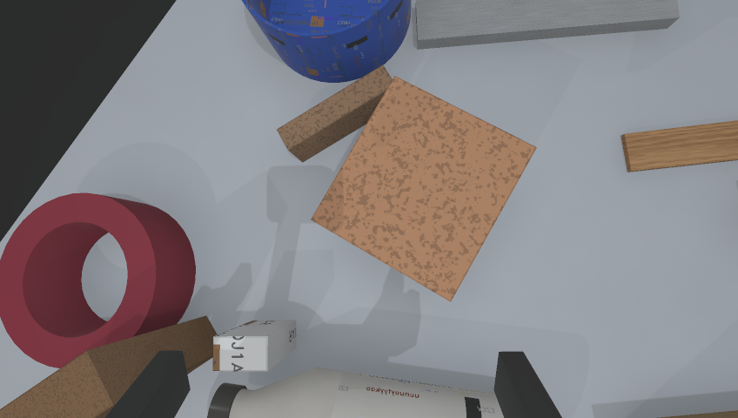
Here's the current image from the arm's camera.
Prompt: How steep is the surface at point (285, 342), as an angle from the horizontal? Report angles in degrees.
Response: 90

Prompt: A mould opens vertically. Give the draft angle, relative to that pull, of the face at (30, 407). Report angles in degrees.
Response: 90

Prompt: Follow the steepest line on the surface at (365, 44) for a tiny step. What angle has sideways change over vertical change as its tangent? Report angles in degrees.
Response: 0

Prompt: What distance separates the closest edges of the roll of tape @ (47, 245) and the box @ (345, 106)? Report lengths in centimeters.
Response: 10.8

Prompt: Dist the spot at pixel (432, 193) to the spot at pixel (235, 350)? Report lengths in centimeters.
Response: 14.8

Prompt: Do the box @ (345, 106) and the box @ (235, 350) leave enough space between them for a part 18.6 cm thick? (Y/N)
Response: N

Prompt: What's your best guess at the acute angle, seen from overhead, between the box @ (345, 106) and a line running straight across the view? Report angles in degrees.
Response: 30

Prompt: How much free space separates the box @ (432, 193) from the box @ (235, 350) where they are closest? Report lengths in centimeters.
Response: 7.3

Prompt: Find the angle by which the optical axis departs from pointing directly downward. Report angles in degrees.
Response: 9

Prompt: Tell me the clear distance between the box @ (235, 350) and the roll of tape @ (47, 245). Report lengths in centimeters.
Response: 5.2

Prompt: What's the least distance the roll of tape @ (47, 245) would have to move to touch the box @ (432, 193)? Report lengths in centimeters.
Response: 11.3

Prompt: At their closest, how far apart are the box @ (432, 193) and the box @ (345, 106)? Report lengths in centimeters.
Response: 1.1

